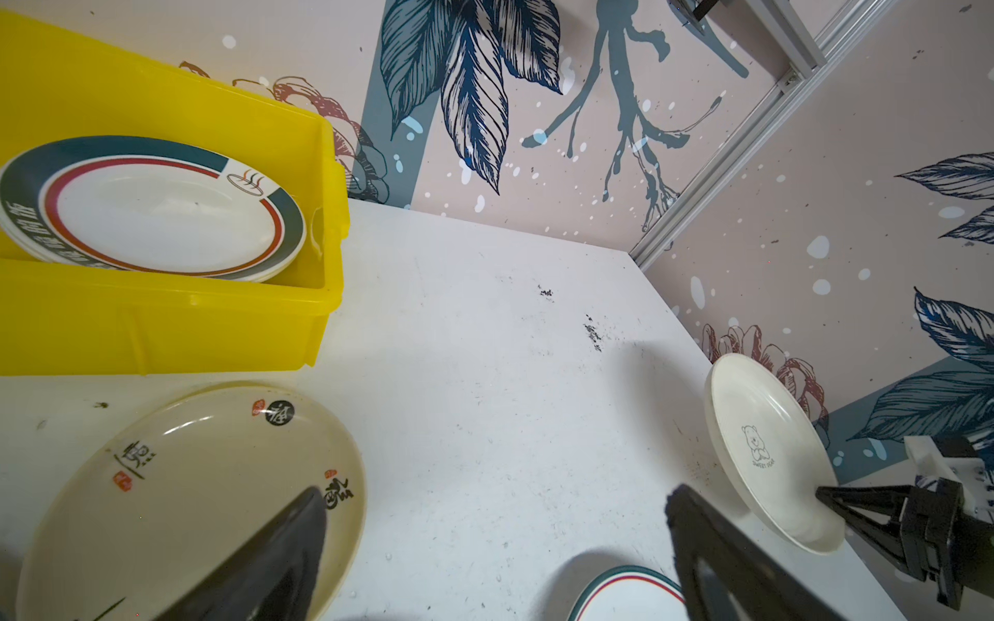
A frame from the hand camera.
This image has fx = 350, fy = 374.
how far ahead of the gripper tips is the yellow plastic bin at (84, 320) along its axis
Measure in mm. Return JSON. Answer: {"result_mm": 99}
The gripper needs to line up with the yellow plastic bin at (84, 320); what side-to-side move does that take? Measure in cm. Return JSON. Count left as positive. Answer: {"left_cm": 21.0}
